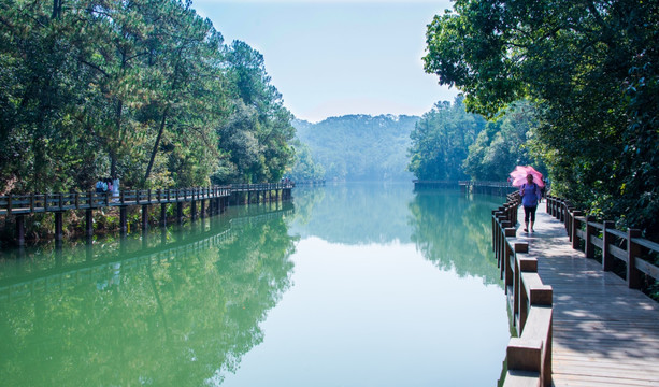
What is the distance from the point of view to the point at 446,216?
124ft

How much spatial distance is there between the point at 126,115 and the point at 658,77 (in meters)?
24.8

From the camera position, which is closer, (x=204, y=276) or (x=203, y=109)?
(x=204, y=276)

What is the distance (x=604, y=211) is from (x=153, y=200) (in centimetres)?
2176

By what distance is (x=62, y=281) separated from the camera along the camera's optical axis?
15188 millimetres

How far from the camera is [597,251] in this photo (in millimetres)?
12547

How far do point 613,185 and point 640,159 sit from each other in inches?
141

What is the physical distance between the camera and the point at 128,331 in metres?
10.7

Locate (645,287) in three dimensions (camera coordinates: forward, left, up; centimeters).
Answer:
(916, -570, -170)

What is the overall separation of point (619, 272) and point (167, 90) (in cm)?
2492

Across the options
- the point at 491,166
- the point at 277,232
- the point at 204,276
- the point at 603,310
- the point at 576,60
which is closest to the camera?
the point at 603,310

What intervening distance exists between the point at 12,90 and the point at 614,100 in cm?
2109

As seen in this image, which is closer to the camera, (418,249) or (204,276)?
(204,276)

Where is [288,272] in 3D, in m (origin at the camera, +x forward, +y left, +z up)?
(18.03, 1.45, -2.81)

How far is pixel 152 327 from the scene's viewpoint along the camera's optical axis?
36.2 feet

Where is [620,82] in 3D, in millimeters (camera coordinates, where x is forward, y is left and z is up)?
(11844, -6798, 2596)

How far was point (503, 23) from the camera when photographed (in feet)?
54.6

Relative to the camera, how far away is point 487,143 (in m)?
72.3

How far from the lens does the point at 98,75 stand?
2464 cm

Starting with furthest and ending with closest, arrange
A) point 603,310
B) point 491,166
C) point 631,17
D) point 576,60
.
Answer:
point 491,166, point 576,60, point 631,17, point 603,310

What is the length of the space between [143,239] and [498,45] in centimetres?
1735

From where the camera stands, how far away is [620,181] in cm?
1138

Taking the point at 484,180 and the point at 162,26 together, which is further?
the point at 484,180
